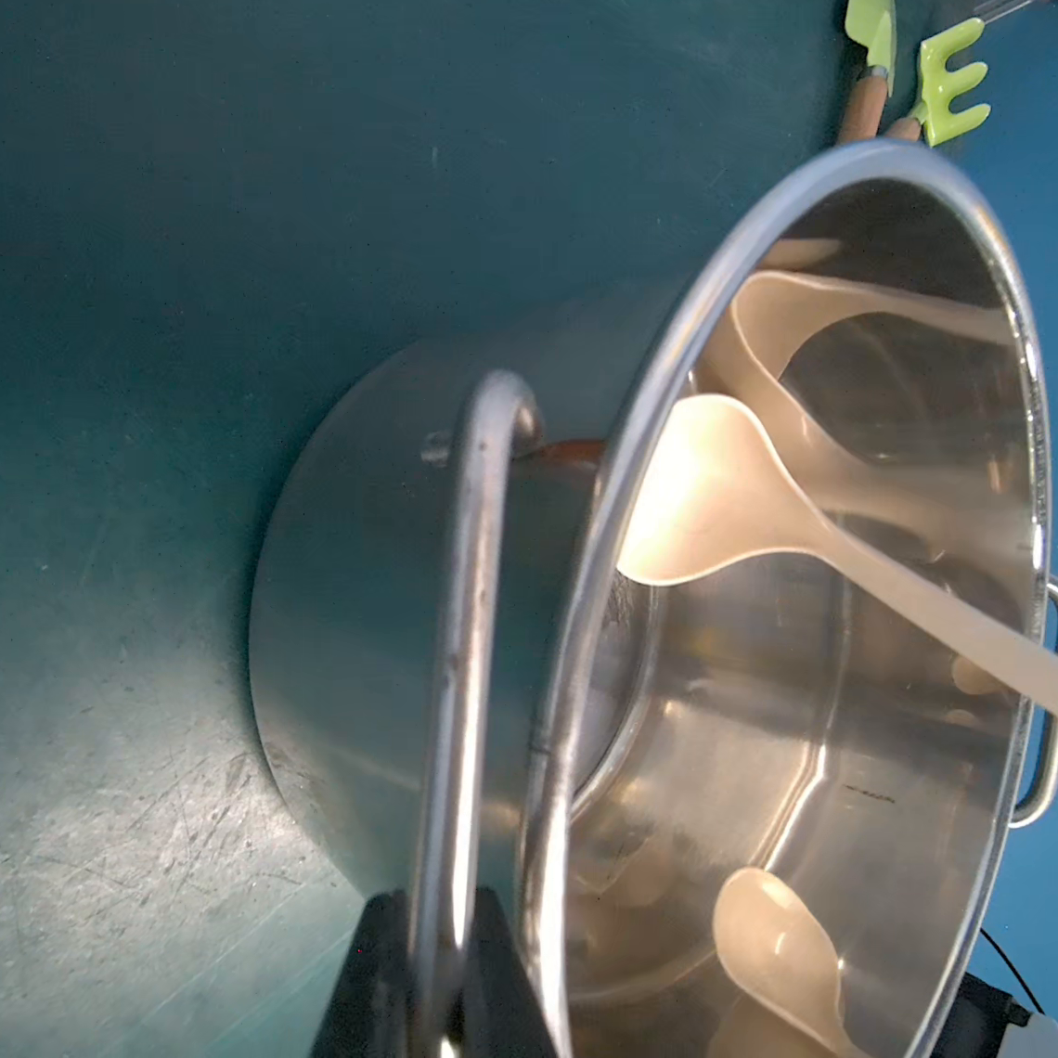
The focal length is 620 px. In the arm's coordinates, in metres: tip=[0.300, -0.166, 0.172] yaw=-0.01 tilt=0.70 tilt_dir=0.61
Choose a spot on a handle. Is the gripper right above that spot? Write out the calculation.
Handle: at (429, 939)
Spot straight below the gripper: (199, 633)
Error right in the picture ~ -0.013 m (measured in the arm's xy plane; from this camera angle, the point appears right of the landing spot)
Error up in the picture ~ 0.005 m (measured in the arm's xy plane; from this camera angle, the point appears below the landing spot)
Picture right, in the arm's axes = (cos(yaw), sin(yaw)) = (cos(-0.01), sin(-0.01)) = (1.000, -0.010)
Picture up, in the arm's axes = (-sin(yaw), cos(yaw)) = (0.010, 1.000)
Move = error right * picture right + error up * picture up = -0.013 * (1.000, -0.010) + 0.005 * (0.010, 1.000) = (-0.013, 0.005) m
New position = tip + move = (0.300, -0.166) + (-0.013, 0.005) = (0.287, -0.161) m
Distance to move = sqrt((-0.013)**2 + 0.005**2) = 0.014 m
Lined up (within 0.02 m)? 0.014 < 0.02, so yes
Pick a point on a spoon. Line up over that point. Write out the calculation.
Spoon: at (776, 948)
Spot straight below the gripper: (199, 633)
Error right in the picture ~ 0.190 m
Error up in the picture ~ -0.124 m
Picture right, in the arm's axes = (cos(yaw), sin(yaw)) = (cos(-0.01), sin(-0.01)) = (1.000, -0.010)
Picture up, in the arm's axes = (-sin(yaw), cos(yaw)) = (0.010, 1.000)
Move = error right * picture right + error up * picture up = 0.190 * (1.000, -0.010) + (-0.124) * (0.010, 1.000) = (0.189, -0.126) m
New position = tip + move = (0.300, -0.166) + (0.189, -0.126) = (0.489, -0.292) m
Distance to move = sqrt(0.189**2 + (-0.126)**2) = 0.227 m
Already lined up (within 0.02 m)? 0.227 >= 0.02, so no
